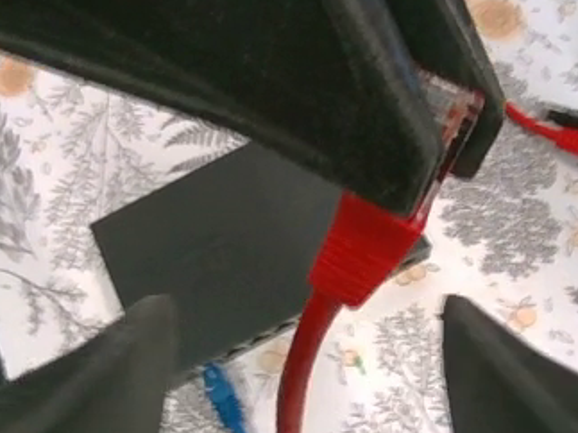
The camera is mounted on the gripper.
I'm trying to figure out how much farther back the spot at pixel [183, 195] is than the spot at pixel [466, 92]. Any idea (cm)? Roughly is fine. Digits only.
29
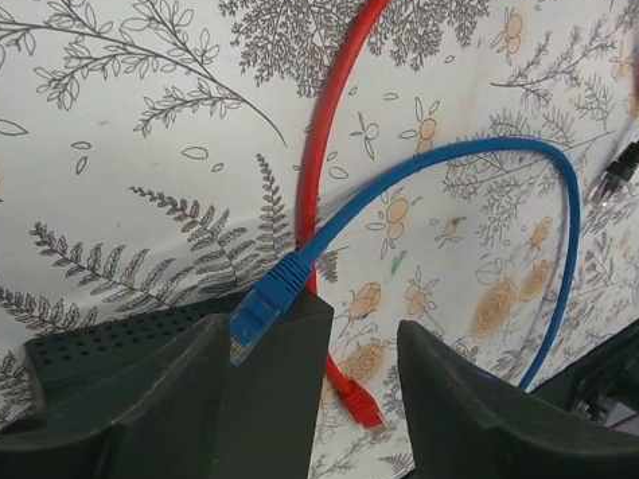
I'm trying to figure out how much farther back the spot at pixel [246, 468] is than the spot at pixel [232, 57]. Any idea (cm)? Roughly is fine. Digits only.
4
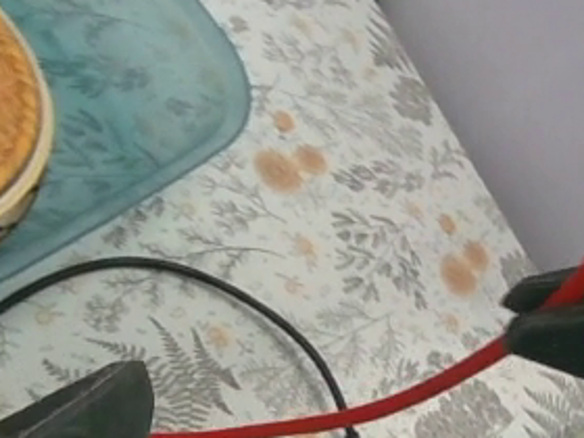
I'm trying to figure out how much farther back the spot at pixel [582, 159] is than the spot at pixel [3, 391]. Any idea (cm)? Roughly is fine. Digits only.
32
